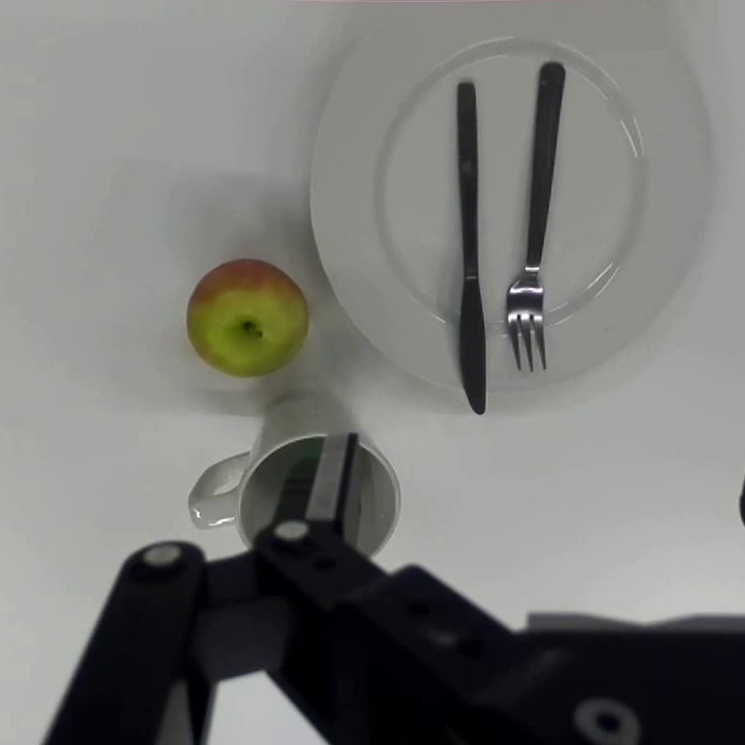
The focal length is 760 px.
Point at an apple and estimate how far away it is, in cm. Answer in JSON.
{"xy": [248, 318], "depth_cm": 39.8}
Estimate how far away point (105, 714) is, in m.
0.083
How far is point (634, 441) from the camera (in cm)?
54.7
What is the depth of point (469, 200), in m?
0.457
